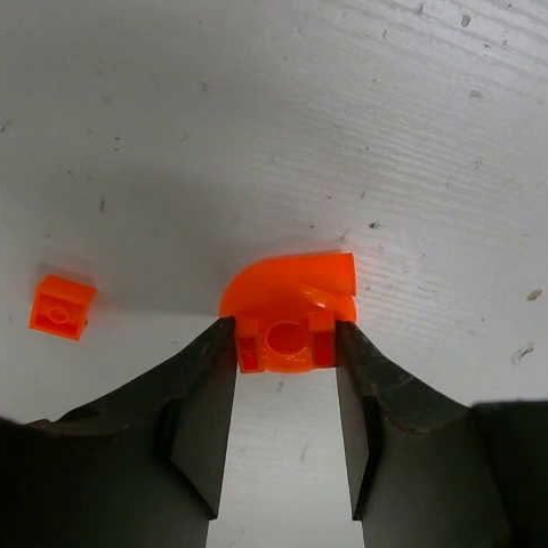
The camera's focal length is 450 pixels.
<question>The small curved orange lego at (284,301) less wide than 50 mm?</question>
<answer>Yes.</answer>
